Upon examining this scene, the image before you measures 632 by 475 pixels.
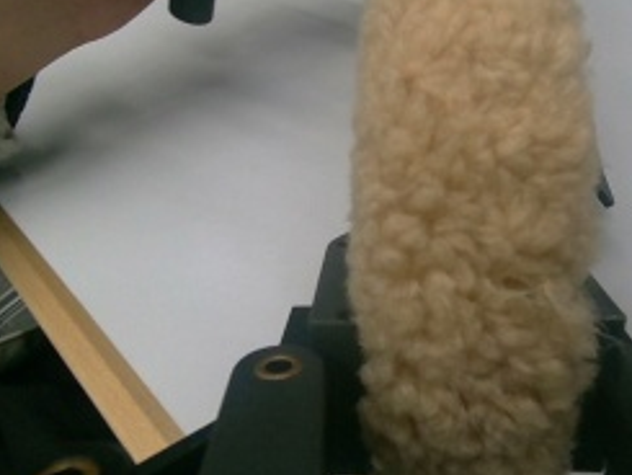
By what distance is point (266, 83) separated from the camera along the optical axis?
32.9 cm

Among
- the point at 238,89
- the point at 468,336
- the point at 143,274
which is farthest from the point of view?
the point at 238,89

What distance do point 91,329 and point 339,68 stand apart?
0.18 meters

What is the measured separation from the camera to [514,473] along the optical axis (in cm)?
6.9

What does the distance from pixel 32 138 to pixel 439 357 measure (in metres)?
0.36

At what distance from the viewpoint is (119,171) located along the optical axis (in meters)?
0.32

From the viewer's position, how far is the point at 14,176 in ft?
1.13

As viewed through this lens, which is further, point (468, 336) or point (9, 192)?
point (9, 192)

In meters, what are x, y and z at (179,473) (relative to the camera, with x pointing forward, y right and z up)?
(0.066, -0.015, -0.027)

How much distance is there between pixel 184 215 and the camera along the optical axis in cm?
27.8

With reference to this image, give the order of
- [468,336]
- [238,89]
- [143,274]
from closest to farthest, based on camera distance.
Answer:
1. [468,336]
2. [143,274]
3. [238,89]

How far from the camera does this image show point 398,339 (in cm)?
7.1

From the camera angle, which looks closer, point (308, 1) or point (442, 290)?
point (442, 290)

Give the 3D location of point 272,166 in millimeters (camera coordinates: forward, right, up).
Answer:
(280, -20, 35)

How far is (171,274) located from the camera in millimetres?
257

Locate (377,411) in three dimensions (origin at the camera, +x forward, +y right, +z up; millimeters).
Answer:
(75, 8, -23)

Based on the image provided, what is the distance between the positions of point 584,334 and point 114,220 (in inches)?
10.28

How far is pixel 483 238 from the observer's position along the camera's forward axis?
68 mm

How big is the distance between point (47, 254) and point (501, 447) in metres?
0.27

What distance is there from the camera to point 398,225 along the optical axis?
7.1 cm

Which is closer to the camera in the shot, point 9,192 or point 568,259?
point 568,259

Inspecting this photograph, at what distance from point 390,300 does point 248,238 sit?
18.7cm

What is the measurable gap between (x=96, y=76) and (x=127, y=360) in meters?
0.23
